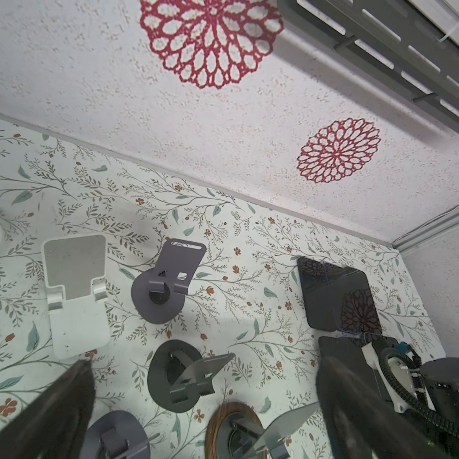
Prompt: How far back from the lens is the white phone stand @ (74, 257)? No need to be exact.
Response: 279 mm.

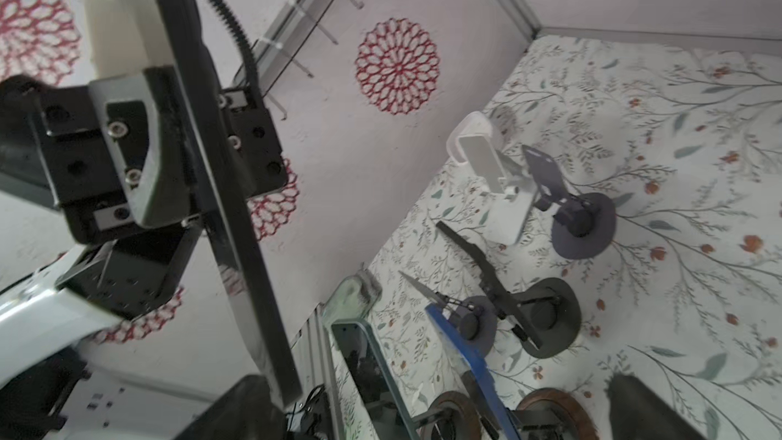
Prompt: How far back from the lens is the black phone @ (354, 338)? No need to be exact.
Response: 380 mm.

